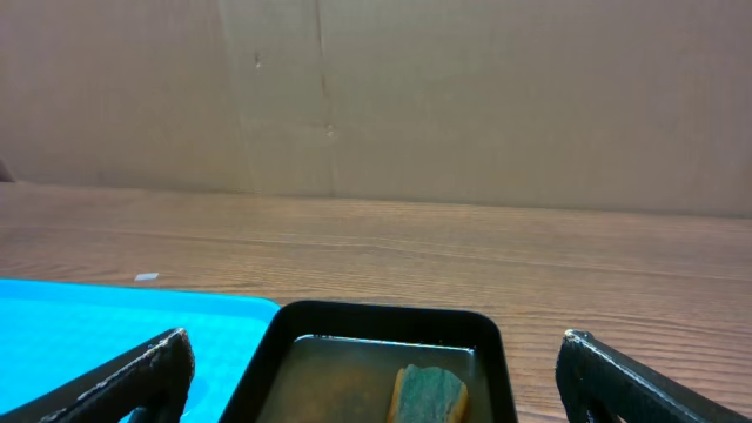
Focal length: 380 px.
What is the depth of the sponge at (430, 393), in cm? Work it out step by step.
Actual size ≈ 5.0 cm
Edges: (394, 393), (467, 393)
Size in pixels = 467 - 394 = 73 px
Depth = focal length · actual size / size in pixels = 380 · 5.0 / 73 = 26.0 cm
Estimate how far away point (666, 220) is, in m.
0.55
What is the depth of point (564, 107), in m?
0.53
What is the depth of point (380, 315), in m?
0.33
